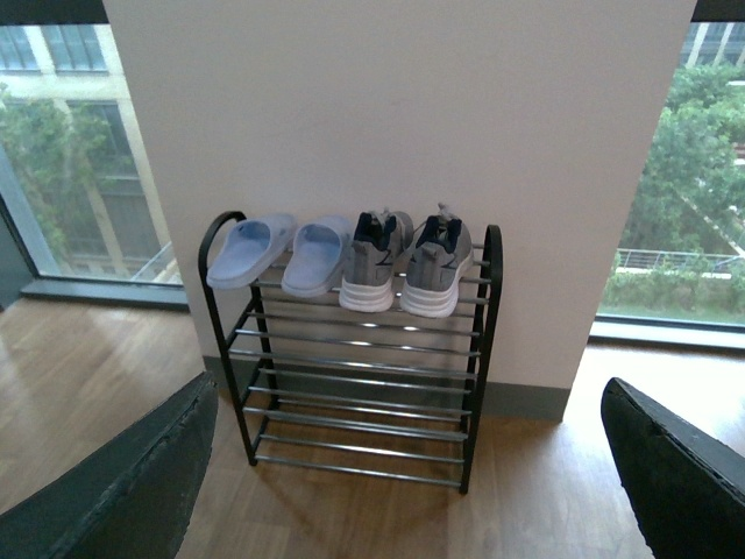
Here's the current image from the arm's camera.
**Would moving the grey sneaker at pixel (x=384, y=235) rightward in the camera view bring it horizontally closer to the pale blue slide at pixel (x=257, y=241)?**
no

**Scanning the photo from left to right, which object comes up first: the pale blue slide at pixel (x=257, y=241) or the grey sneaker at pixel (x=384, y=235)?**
the pale blue slide

